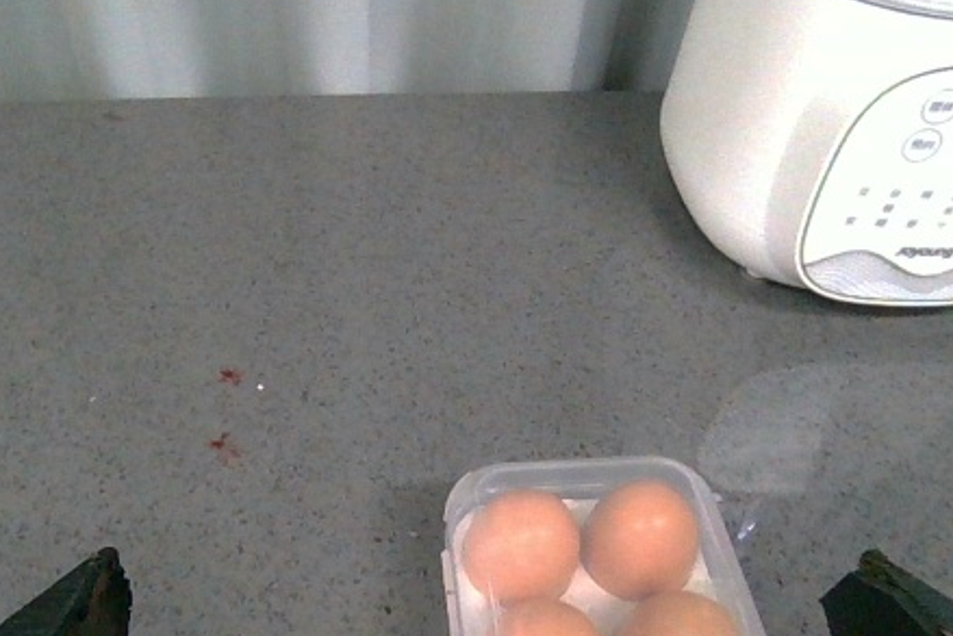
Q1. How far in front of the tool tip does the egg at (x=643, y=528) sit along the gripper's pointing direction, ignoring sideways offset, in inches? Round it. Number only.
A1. 6

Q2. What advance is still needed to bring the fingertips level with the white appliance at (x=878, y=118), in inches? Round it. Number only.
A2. 12

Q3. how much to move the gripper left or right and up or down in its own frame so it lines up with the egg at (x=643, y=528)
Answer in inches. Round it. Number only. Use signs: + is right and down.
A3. 3, 5

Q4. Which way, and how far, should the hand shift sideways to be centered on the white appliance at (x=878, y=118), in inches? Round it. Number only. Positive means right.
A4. 8

